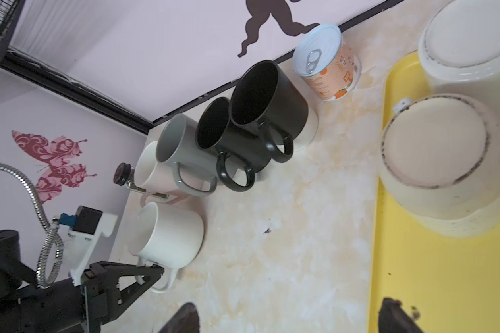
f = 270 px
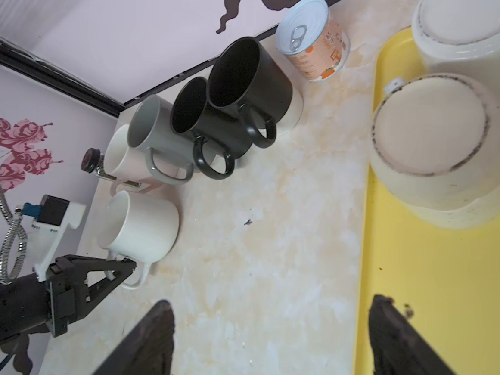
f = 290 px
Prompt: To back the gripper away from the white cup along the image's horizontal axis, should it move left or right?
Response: right

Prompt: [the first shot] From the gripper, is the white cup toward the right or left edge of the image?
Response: left

